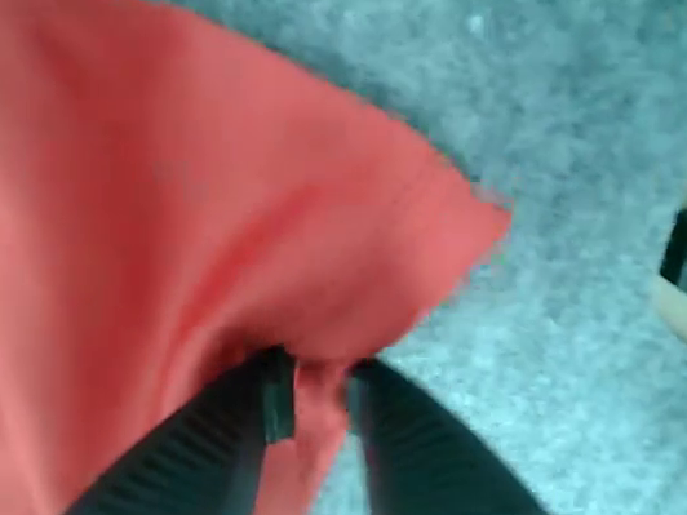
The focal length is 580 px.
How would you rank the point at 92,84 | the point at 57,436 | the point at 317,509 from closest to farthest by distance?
1. the point at 92,84
2. the point at 57,436
3. the point at 317,509

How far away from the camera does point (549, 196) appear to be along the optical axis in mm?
110

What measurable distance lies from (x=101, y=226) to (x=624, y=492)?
0.437 feet

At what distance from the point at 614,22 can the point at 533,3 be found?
0.014 meters

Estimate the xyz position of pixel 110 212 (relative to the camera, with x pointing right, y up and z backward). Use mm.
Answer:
(-42, 8, -105)

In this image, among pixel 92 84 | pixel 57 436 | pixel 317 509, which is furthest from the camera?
pixel 317 509

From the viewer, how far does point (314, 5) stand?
9.6 cm

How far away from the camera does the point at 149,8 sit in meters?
0.092

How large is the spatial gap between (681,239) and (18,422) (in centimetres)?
13.8

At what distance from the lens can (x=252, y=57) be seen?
0.095 m

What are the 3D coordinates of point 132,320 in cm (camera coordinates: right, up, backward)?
(-4.1, -1.2, -11.3)

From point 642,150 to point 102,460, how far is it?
12.4 cm

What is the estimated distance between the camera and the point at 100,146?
3.93 inches

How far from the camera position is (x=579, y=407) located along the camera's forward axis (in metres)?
0.131

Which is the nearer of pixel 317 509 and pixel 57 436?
pixel 57 436

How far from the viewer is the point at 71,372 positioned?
115 millimetres

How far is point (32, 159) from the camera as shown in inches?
3.86

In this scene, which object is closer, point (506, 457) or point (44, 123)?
point (44, 123)

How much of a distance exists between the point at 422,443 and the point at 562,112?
6.2cm

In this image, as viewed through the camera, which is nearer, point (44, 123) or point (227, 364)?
point (44, 123)

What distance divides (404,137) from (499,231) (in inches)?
1.05

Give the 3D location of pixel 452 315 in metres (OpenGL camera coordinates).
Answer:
(0.022, -0.012, -0.121)

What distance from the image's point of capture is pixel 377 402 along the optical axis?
4.33 inches
